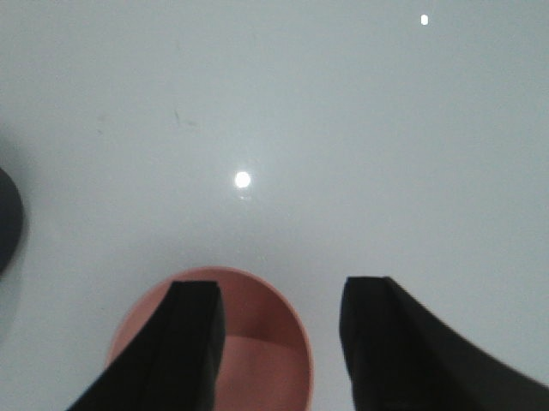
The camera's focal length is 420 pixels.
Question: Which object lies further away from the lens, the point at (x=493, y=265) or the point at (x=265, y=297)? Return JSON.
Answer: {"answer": "point at (x=493, y=265)"}

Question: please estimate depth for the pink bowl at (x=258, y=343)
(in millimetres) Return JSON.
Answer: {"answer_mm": 311}

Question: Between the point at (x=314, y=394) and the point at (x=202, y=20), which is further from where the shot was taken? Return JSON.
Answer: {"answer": "point at (x=202, y=20)"}

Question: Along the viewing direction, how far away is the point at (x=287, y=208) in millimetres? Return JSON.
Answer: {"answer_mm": 389}

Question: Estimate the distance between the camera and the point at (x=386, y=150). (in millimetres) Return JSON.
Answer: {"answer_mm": 422}

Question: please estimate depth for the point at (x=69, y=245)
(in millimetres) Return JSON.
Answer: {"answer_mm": 369}

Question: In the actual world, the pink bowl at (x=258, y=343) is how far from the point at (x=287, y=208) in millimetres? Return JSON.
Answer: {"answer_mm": 127}

